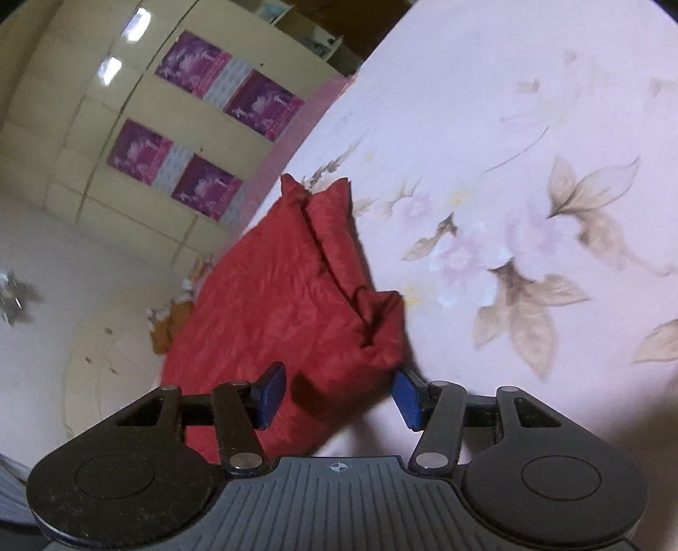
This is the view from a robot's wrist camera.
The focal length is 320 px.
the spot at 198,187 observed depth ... 214 cm
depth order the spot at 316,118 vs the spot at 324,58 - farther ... The spot at 324,58
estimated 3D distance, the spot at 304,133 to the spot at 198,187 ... 113 cm
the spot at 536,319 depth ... 11 cm
